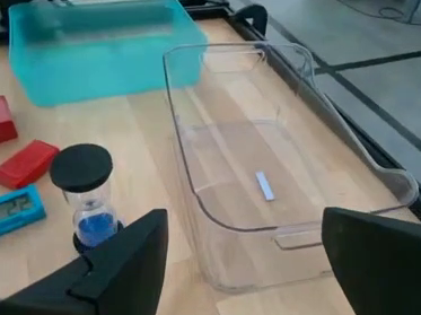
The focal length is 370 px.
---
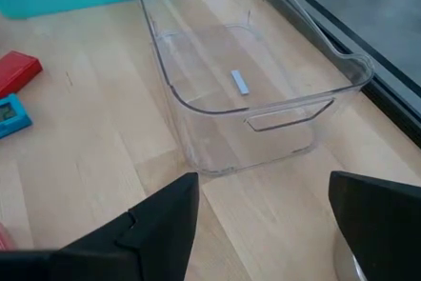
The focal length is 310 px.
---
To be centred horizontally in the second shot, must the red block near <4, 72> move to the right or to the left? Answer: right
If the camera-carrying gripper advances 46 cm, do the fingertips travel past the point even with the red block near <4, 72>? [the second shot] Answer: yes
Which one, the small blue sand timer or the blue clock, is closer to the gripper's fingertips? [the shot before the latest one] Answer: the small blue sand timer
